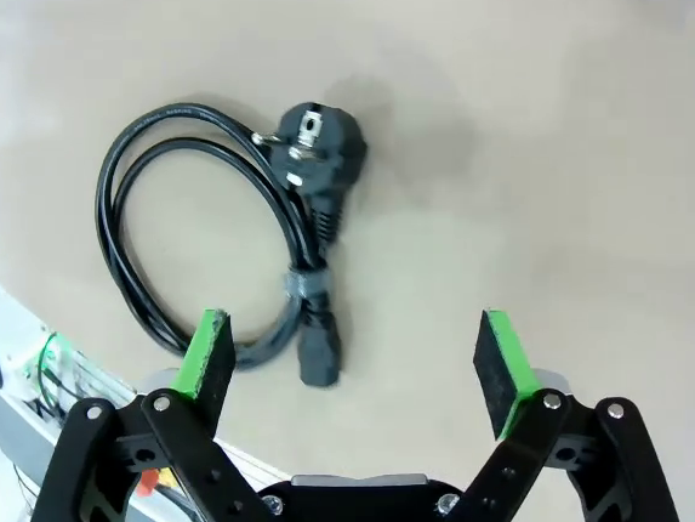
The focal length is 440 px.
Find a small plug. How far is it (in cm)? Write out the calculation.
Location: (318, 340)
Edge pixels: (298, 349), (340, 349)
Apparent span = 340 - 298 = 42 px
Real span: about 2.1 cm
Distance = focal length * real span / apparent span = 440 * 2.1 / 42 = 22.0 cm
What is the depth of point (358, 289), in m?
0.22
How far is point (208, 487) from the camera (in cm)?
7.1
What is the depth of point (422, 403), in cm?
23.2
